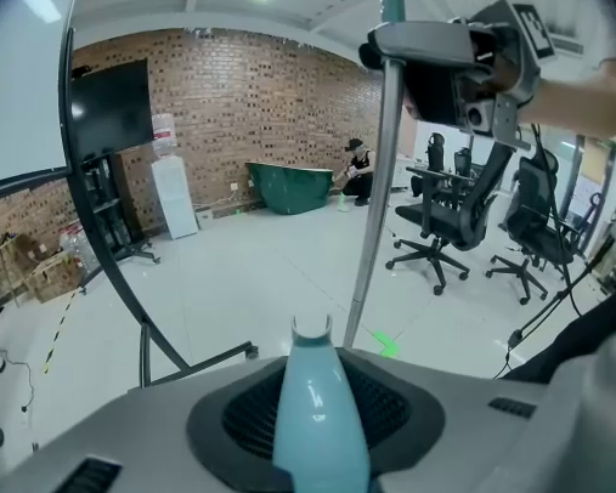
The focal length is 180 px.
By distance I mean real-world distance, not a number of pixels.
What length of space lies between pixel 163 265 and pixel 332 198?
2513mm

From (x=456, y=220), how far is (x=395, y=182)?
3.08 metres

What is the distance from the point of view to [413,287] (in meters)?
1.07

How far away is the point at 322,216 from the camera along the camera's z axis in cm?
221.5

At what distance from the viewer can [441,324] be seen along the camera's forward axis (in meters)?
0.79

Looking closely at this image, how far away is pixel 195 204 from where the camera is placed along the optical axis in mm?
1994

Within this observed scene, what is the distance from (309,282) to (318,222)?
1.04m

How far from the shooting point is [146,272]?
1.18 meters

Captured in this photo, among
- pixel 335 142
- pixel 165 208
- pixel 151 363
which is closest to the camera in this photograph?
pixel 151 363

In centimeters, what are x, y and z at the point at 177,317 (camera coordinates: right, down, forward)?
(-72.0, 37.9, 83.3)

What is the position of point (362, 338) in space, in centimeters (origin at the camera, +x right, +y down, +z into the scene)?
(25.5, 42.3, 76.2)

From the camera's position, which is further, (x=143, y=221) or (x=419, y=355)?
(x=143, y=221)

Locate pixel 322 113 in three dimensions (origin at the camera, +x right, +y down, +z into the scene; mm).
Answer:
(217, -2026, 2470)

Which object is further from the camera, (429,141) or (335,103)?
(335,103)

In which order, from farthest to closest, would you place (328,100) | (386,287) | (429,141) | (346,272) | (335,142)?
(335,142), (328,100), (429,141), (346,272), (386,287)

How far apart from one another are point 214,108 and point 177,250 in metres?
1.62

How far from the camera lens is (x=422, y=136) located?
3.96m

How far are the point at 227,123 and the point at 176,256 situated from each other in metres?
1.61

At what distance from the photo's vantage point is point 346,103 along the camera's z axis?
2.62 meters

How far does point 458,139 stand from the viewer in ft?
10.56

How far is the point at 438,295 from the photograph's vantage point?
98.9 centimetres

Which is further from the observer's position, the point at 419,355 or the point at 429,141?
the point at 429,141

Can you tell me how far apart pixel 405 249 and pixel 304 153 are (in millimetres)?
1992
